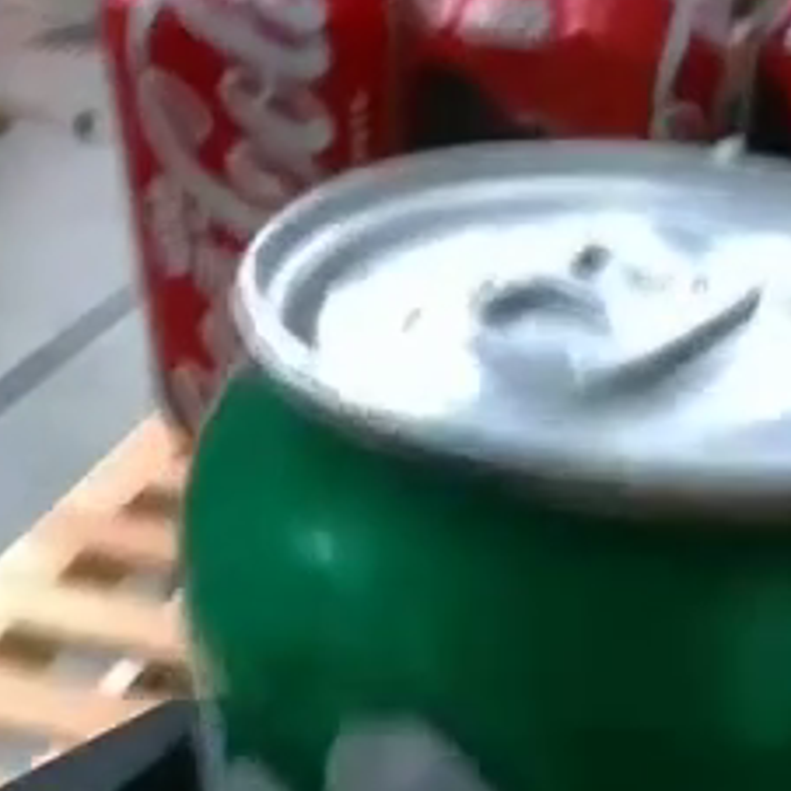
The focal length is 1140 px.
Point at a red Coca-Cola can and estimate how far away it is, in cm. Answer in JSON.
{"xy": [568, 36], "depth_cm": 20.6}
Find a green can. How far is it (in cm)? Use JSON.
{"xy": [624, 505], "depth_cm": 6.7}
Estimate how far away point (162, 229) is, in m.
0.24
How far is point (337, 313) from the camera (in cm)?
7.8
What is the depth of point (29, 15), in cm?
481.6
